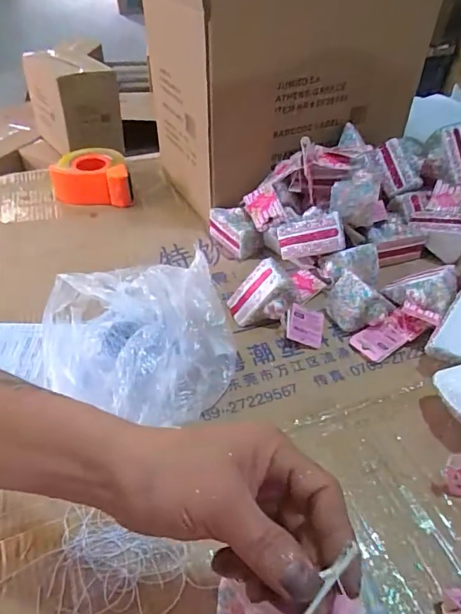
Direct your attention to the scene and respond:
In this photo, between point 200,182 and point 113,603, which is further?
point 200,182

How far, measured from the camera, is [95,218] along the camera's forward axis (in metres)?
0.79

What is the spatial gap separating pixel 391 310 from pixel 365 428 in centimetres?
17.7

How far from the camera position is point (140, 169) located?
87.7 centimetres

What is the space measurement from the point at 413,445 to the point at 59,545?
35.7 centimetres

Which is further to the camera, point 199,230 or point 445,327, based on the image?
point 199,230

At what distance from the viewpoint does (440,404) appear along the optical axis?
51.3 centimetres

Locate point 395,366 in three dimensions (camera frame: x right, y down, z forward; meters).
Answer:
(0.200, 0.072, 0.557)

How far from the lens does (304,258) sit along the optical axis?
0.68 m

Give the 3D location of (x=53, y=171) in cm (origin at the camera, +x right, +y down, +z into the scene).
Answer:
(-30.4, -23.4, 78.8)

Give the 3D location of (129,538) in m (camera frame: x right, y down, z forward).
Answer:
(-0.090, 0.206, 0.408)

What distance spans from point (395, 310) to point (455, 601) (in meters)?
0.34

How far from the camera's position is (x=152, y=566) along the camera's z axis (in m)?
0.39

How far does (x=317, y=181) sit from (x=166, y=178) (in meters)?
0.30

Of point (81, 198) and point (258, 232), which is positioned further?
point (81, 198)

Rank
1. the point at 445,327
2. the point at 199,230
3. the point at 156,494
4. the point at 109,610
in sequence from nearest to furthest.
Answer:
the point at 156,494 → the point at 109,610 → the point at 445,327 → the point at 199,230

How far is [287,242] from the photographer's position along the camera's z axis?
2.157 feet

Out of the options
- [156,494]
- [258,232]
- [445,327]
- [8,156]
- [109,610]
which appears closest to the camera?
[156,494]

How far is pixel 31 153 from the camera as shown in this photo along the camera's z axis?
1872mm

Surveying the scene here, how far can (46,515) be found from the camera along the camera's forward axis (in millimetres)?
427

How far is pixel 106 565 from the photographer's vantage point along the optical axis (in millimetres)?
393

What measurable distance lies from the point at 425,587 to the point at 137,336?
35.2 centimetres

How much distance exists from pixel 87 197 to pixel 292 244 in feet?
1.27
